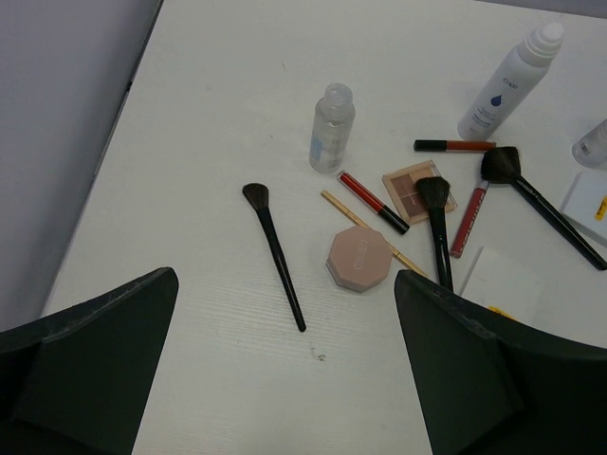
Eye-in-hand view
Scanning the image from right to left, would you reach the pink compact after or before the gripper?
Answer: before
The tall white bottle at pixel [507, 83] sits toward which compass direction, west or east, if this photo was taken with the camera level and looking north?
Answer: east
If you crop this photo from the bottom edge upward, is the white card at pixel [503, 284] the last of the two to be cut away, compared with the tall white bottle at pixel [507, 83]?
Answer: no
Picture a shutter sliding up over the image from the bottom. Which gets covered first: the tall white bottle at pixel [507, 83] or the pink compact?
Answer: the pink compact
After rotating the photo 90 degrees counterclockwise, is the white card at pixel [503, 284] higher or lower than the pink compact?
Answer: higher
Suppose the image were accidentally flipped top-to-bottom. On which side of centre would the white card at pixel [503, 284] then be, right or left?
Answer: right
